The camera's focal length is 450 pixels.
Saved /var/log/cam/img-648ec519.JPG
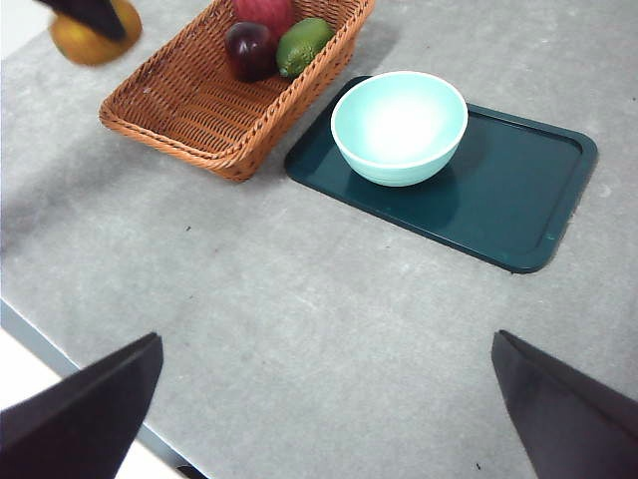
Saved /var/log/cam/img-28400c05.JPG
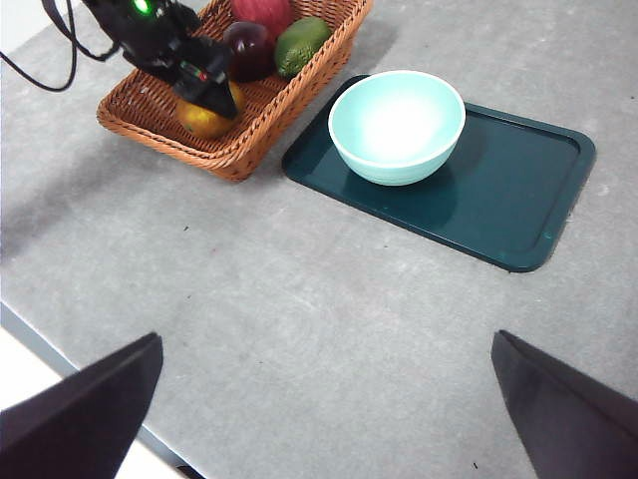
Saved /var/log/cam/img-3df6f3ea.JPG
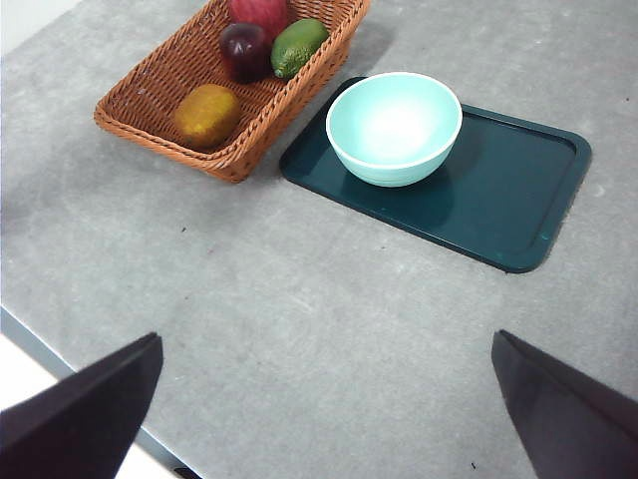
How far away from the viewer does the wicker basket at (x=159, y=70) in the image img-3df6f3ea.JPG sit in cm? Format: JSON {"answer_cm": 51.0}
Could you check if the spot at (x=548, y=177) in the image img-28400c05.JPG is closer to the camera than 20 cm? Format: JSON {"answer": false}
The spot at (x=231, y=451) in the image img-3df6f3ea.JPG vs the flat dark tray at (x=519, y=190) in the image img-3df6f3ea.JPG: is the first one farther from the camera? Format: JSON {"answer": false}
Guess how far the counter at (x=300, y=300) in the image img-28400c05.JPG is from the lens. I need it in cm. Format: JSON {"answer_cm": 37.9}
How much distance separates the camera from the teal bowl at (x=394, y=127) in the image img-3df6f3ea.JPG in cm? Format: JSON {"answer_cm": 45.2}
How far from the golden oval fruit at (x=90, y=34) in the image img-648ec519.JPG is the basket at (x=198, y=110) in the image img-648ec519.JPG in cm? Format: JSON {"answer_cm": 21.5}
